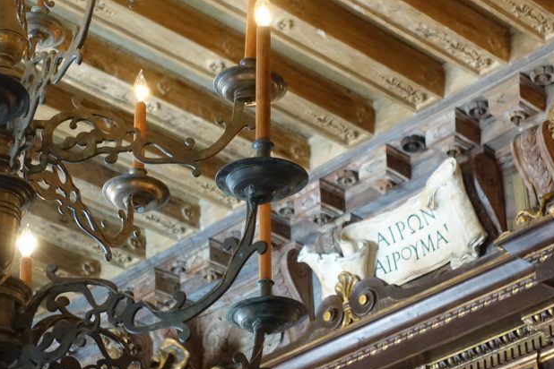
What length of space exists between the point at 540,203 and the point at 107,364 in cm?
202

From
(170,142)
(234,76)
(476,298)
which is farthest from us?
(170,142)

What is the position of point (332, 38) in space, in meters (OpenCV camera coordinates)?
(0.21, -0.56, 5.31)

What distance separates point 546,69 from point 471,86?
31 cm

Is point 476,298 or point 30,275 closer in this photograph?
point 30,275

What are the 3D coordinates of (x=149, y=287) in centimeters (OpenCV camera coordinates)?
(-60, 48, 657)

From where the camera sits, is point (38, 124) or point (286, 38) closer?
point (38, 124)

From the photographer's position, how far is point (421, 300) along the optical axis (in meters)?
5.24

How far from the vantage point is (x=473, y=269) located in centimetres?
508

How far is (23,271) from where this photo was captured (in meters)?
3.82

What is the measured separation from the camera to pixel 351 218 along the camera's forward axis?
5891 mm

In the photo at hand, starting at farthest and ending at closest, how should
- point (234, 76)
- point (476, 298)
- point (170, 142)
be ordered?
point (170, 142)
point (476, 298)
point (234, 76)

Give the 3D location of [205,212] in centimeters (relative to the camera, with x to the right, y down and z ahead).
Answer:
(-33, 13, 640)

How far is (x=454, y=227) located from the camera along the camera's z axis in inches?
213

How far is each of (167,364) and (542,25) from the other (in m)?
2.27

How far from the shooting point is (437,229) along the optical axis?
5491 mm

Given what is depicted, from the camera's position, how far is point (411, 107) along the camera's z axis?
5.58m

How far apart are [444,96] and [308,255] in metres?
0.94

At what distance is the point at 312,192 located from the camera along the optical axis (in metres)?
5.92

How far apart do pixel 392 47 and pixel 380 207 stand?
0.74 meters

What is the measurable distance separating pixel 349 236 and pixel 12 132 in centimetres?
258

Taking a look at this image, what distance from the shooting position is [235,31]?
552 cm

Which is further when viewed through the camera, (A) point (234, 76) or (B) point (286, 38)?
(B) point (286, 38)
